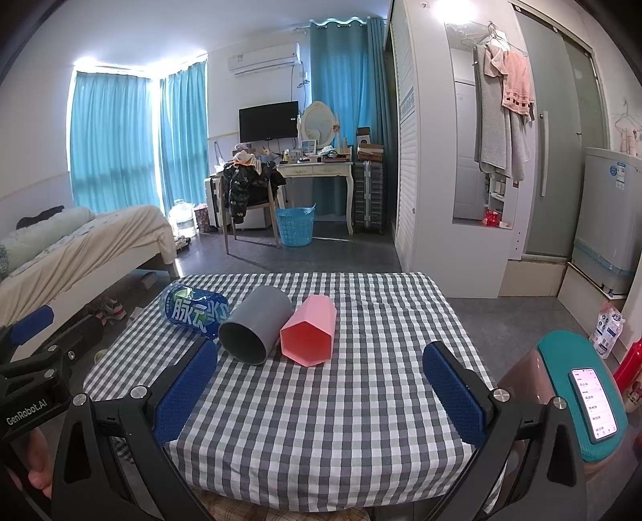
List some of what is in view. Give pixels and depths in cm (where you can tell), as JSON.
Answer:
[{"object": "small table", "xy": [361, 400], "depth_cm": 24.2}, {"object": "blue plastic bottle", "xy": [194, 311], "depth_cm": 31.6}, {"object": "phone", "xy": [589, 405]}, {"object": "grey round cup", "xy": [255, 328], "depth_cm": 27.5}, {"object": "pink hexagonal cup", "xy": [308, 332], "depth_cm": 27.6}]

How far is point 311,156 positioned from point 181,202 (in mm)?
1752

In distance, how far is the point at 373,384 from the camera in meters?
0.261

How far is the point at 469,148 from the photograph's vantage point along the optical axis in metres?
0.955

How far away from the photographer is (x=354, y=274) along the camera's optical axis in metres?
0.505

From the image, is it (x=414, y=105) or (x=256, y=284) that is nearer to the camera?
(x=256, y=284)

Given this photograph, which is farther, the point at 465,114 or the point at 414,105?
the point at 414,105

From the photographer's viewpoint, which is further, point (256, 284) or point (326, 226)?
point (326, 226)

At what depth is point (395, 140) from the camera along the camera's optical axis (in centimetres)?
221.4

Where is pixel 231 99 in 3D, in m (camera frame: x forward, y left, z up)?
(2.390, 1.105, 2.097)

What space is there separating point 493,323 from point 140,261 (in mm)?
2134

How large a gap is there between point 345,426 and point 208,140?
11.329 feet

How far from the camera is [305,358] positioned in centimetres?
29.1

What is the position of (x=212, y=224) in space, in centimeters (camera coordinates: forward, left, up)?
(275.0, 131.4, 53.9)

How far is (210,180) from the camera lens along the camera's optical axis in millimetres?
2489

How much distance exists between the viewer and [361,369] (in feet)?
0.940

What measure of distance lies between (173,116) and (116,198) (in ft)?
4.794

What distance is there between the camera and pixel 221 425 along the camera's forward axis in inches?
8.27
